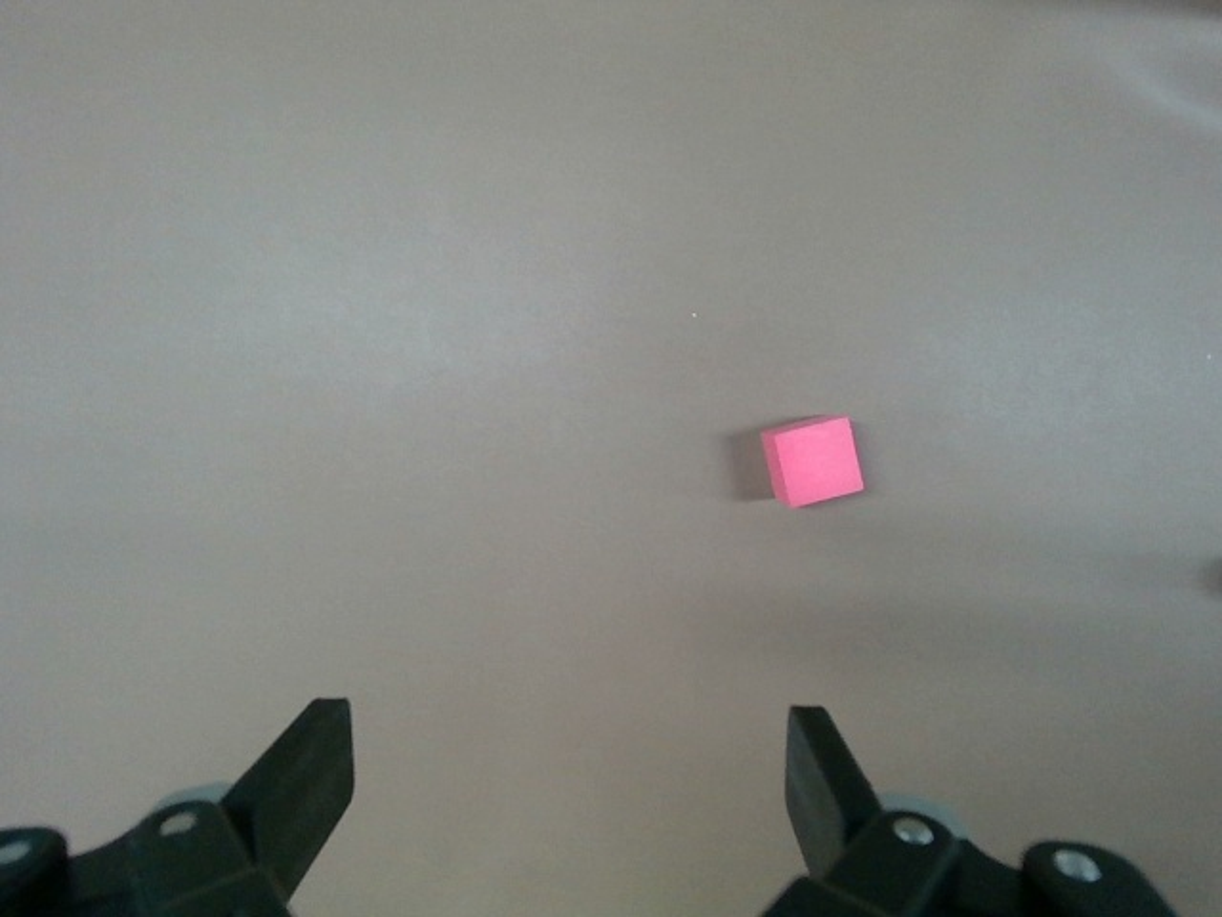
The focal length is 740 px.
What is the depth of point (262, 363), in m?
0.639
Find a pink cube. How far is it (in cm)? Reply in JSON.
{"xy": [812, 453], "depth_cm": 57.5}
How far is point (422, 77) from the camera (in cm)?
61.5
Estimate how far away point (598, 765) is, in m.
0.663
